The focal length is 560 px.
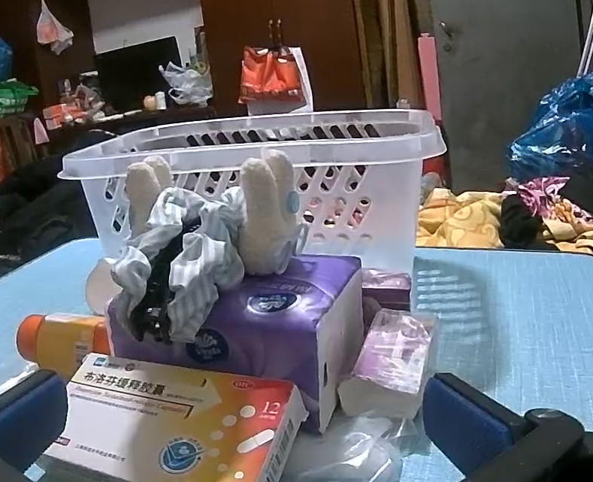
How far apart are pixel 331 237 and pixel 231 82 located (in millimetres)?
2462

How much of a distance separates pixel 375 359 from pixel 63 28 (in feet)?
11.302

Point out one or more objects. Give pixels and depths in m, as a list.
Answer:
- small pink packet (392, 351): 0.290 m

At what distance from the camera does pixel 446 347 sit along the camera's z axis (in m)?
0.349

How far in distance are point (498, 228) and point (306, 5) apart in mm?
1669

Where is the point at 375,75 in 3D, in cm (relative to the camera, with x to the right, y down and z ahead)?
(38.6, -79.1, 260.5)

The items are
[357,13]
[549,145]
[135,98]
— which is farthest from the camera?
[135,98]

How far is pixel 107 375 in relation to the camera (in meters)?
0.272

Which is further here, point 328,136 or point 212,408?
point 328,136

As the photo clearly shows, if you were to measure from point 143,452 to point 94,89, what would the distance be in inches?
130.25

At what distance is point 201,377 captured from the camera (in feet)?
0.857

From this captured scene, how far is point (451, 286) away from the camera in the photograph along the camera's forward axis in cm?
43.4

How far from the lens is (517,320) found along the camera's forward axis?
0.372 m

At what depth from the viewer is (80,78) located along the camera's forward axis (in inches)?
125.82

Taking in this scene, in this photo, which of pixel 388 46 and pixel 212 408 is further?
pixel 388 46

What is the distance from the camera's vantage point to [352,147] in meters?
0.340

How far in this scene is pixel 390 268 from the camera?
1.274 ft

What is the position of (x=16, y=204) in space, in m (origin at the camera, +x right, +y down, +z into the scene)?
(-0.829, -0.109, 1.525)
